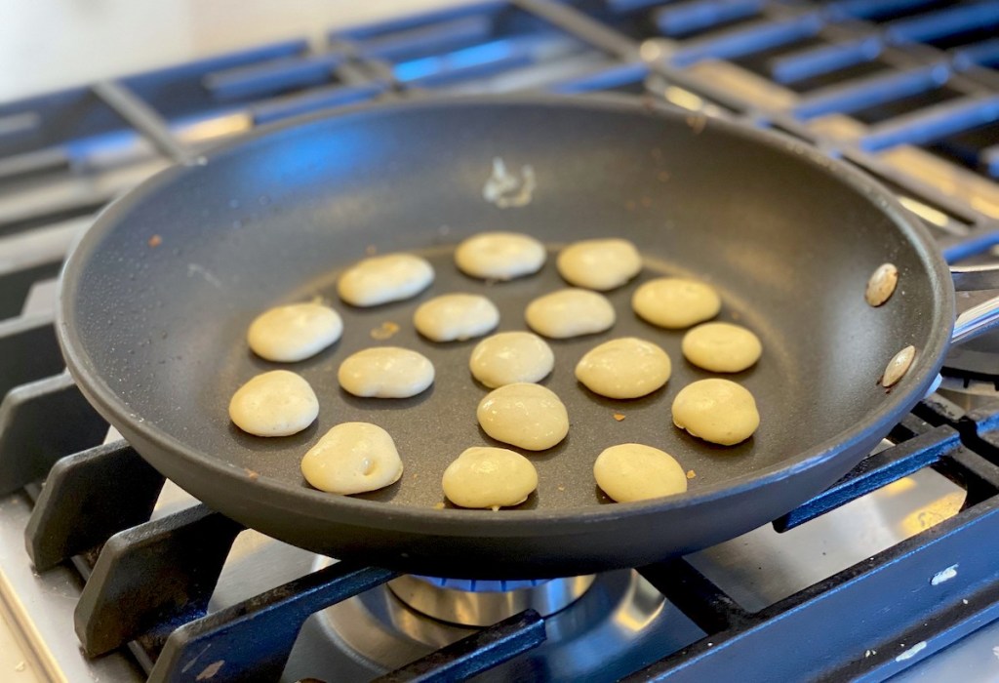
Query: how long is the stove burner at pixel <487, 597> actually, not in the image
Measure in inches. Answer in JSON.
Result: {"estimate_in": 2.4}
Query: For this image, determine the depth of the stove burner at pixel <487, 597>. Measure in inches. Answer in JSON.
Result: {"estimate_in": 20.2}
